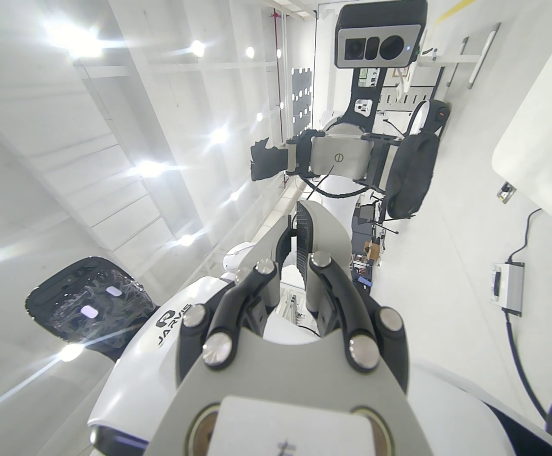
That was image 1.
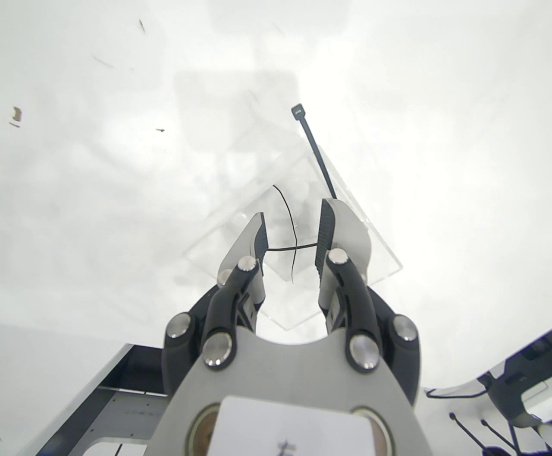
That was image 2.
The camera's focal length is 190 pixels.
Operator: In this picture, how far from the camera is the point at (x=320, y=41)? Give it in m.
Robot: 0.10 metres
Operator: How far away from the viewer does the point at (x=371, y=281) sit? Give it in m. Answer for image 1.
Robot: 4.96 metres
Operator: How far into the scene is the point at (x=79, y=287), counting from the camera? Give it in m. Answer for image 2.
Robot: 0.17 metres
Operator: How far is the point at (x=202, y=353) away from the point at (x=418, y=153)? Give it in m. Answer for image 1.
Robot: 0.20 metres
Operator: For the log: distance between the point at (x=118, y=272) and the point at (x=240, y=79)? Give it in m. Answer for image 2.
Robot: 0.19 metres
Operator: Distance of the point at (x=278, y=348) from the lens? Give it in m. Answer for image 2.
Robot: 0.06 metres
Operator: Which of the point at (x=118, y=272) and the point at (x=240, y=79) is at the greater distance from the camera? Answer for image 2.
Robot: The point at (x=118, y=272)
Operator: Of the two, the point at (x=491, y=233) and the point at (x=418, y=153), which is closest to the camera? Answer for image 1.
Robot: The point at (x=418, y=153)
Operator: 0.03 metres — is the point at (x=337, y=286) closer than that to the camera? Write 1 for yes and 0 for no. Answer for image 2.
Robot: 0
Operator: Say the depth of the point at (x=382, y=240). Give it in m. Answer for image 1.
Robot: 4.51 metres
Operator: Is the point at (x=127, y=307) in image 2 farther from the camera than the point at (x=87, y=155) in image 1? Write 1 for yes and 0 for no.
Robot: 0
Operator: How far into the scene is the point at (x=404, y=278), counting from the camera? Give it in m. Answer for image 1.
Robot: 2.81 metres
